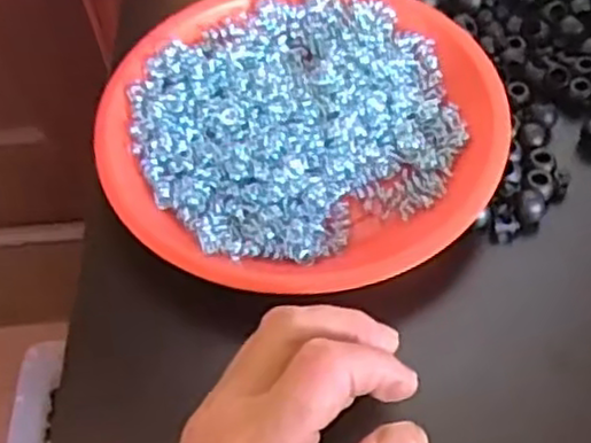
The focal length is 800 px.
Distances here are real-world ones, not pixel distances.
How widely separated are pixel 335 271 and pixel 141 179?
10.4 centimetres

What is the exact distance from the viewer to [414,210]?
372 mm

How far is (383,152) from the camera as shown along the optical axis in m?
0.392

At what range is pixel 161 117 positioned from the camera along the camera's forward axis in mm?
398

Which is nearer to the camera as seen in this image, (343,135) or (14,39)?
(343,135)

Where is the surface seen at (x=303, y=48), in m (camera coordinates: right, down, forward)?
(0.004, -0.092, 0.425)

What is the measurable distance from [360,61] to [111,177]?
0.140m

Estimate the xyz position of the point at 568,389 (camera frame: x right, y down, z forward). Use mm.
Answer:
(133, 82, 383)

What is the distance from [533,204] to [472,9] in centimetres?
12.6

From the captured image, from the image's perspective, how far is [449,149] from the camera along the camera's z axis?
38.5cm

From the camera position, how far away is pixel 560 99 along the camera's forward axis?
41.0 cm

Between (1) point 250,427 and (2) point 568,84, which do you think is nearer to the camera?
(1) point 250,427

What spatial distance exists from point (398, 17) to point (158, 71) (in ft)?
0.426

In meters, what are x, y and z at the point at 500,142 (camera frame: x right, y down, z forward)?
(0.097, -0.037, 0.373)

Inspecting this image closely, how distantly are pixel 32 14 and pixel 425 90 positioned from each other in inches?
26.24

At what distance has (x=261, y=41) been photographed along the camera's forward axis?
0.427 metres

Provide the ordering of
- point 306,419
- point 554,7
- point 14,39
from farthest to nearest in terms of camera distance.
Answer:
point 14,39 > point 554,7 > point 306,419

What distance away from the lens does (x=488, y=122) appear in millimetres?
383

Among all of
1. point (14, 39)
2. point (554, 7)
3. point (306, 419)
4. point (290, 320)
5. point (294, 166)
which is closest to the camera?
point (306, 419)

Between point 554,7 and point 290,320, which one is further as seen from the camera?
point 554,7

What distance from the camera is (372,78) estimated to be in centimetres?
41.0

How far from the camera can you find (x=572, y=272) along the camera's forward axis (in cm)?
40.1

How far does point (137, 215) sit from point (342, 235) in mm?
94
